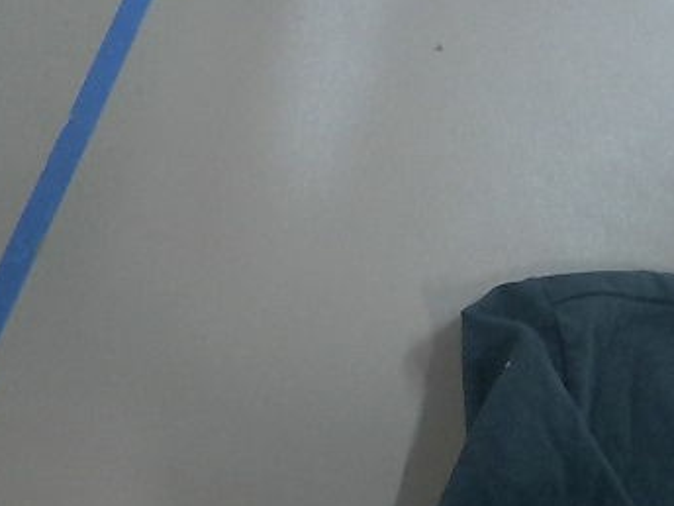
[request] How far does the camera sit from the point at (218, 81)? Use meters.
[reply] About 0.366 m.
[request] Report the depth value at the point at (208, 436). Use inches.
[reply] About 12.4 in.
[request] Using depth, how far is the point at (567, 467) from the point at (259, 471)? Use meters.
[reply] About 0.117 m.
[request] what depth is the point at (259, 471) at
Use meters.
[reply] About 0.314 m.
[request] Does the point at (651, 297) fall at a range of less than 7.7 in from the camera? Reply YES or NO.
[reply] NO.
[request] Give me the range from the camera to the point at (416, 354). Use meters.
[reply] About 0.345 m.
